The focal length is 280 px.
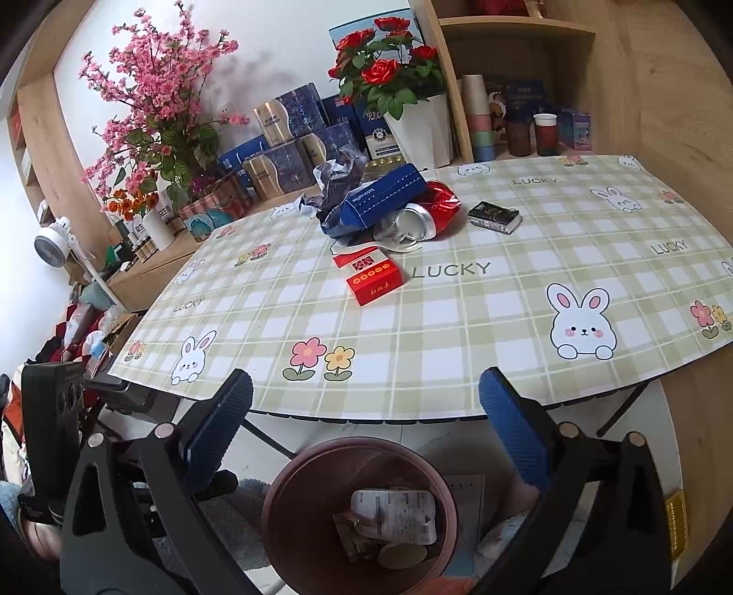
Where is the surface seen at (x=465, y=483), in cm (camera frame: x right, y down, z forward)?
(20.7, 39.8, 46.8)

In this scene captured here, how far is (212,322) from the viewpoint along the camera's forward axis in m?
0.391

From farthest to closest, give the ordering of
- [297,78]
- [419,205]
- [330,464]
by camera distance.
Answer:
[297,78], [330,464], [419,205]

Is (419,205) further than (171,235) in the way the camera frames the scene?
No

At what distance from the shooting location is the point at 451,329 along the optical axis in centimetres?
25.6

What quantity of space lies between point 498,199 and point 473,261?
0.173 metres

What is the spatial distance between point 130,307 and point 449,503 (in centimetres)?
187.2

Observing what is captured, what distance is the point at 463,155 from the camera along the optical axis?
62.2 cm

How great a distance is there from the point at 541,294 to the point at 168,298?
69.6 centimetres

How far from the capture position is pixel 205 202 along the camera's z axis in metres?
0.772

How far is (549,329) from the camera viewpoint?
218 millimetres

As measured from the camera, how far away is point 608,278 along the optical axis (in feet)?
0.749

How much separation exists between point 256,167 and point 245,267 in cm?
55.0

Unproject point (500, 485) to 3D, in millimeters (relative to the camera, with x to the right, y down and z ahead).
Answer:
(297, 428, 470)

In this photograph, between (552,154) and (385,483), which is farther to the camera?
(552,154)

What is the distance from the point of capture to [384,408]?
0.218 metres

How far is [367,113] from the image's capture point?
0.772 meters
